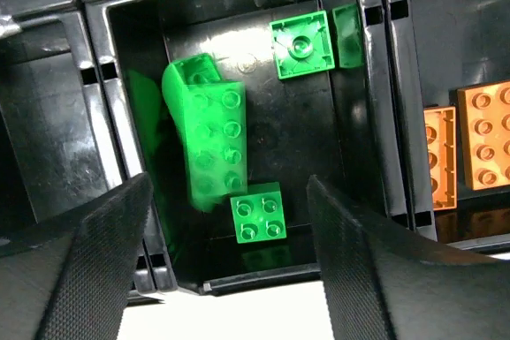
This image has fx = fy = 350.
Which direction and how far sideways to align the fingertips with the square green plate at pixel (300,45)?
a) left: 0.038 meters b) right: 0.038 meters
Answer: b) right: 0.038 meters
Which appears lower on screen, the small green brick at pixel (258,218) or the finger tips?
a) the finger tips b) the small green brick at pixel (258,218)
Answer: b) the small green brick at pixel (258,218)
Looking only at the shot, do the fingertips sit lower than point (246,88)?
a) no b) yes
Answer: b) yes
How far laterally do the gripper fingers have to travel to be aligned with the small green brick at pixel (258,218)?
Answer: right: 0.016 meters
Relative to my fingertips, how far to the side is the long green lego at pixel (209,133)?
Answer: left: 0.013 meters
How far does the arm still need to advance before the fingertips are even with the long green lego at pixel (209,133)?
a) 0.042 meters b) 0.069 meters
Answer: a) 0.042 meters
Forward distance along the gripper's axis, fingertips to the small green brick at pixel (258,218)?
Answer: 0.017 meters
